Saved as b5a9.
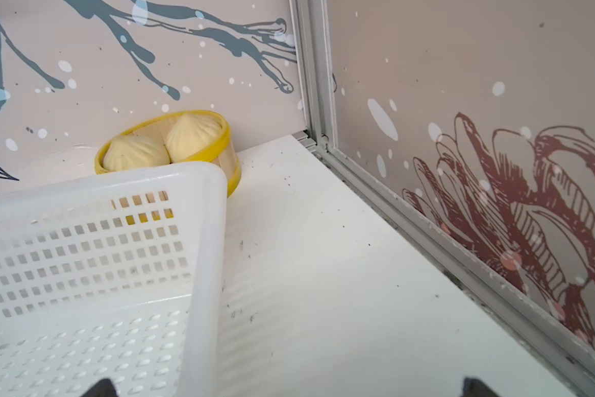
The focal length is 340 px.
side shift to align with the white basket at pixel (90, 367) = left by 15 cm
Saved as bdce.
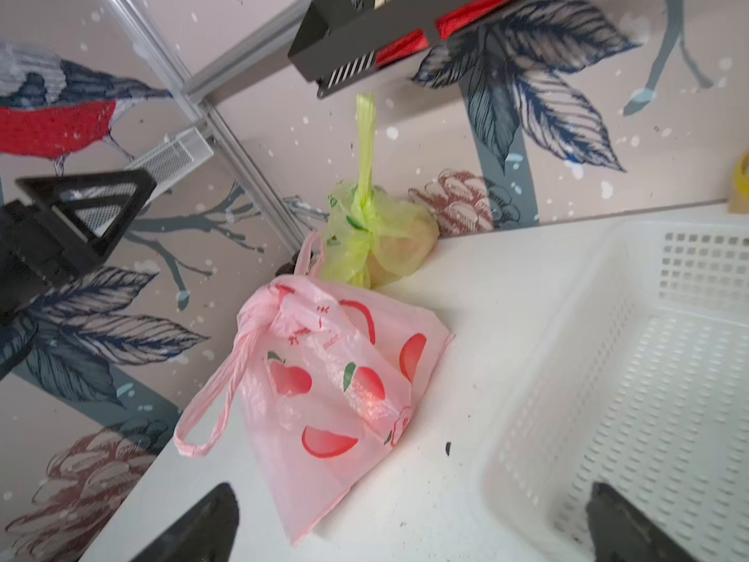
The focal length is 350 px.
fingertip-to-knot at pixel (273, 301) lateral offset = left by 16 cm
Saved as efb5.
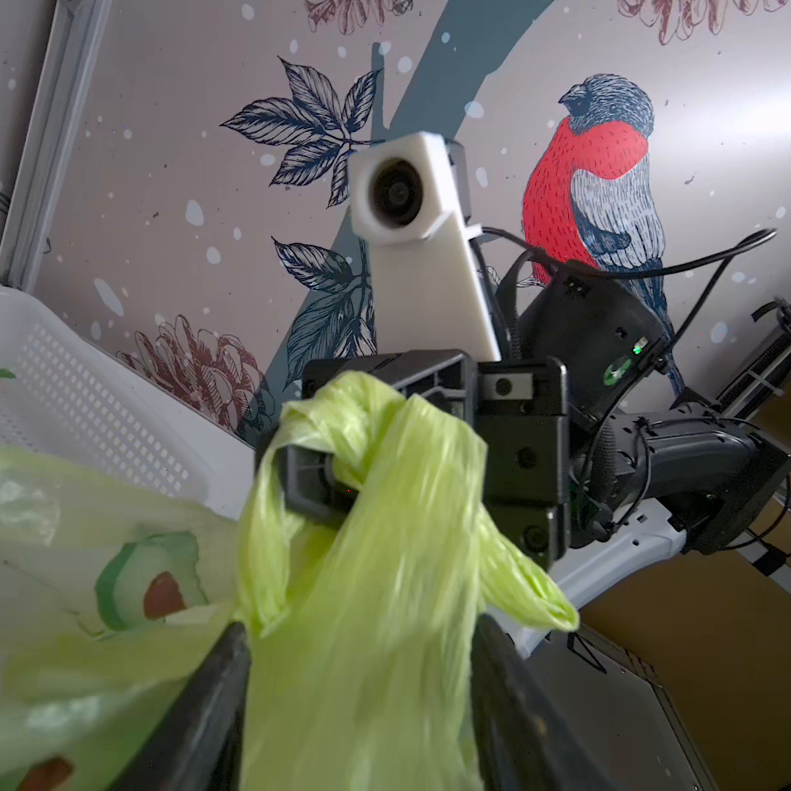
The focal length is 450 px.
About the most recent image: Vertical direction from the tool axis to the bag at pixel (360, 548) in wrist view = up
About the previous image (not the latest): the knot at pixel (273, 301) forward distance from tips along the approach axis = 30 cm
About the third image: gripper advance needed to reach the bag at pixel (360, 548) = 1 cm
